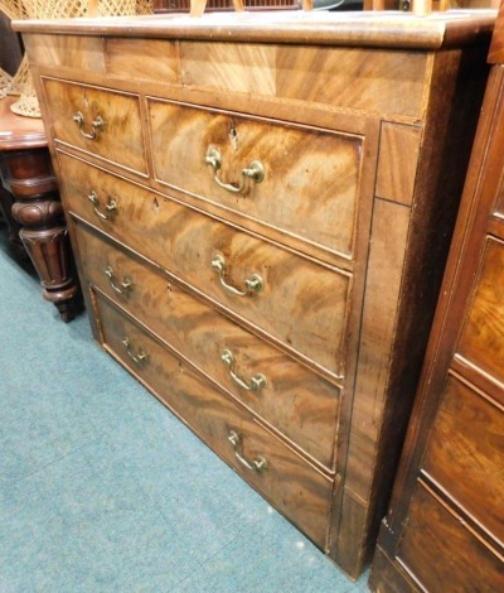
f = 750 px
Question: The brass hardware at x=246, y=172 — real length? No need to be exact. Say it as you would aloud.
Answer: Eleven centimetres

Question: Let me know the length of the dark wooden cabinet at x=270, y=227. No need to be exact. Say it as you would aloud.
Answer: One hundred twelve centimetres

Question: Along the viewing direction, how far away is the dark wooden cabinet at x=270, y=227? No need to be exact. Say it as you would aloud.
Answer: One hundred forty-one centimetres

